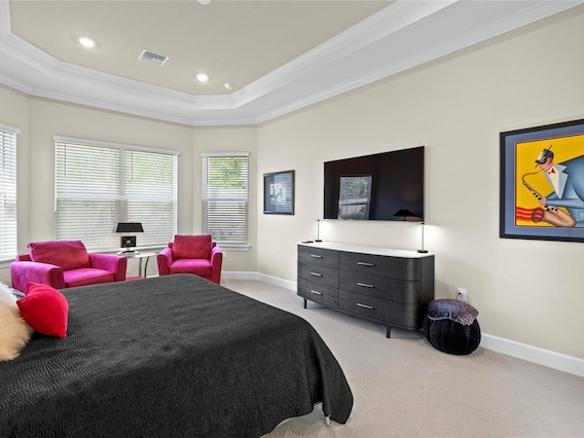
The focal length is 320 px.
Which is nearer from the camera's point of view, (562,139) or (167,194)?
(562,139)

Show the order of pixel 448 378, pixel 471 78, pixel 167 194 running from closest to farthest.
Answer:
pixel 448 378 < pixel 471 78 < pixel 167 194

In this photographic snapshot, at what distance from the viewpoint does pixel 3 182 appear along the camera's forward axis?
13.0 feet

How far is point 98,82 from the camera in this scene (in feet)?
14.3

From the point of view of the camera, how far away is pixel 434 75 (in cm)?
342

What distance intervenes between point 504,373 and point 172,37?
4473 mm

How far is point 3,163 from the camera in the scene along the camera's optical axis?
3.97m

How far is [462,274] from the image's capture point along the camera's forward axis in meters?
3.24

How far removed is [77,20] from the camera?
3.11 metres

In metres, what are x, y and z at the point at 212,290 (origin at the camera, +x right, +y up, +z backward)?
(-0.65, -0.58, -2.58)

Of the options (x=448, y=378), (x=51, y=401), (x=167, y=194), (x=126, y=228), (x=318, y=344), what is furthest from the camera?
(x=167, y=194)

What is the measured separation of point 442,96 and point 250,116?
10.7ft

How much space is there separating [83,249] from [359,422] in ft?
13.1

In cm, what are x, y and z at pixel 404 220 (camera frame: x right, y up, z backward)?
(125, -2, -361)

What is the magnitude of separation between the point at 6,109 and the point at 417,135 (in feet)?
16.5

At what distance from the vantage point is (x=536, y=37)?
109 inches

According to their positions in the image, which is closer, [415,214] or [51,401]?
[51,401]

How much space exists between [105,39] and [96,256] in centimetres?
264

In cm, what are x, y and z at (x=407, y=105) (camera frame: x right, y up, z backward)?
(131, 129, -366)

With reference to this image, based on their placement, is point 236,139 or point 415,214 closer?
point 415,214

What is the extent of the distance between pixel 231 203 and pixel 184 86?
2.08 metres

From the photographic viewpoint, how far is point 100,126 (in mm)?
4906

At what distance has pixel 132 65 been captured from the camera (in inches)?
160
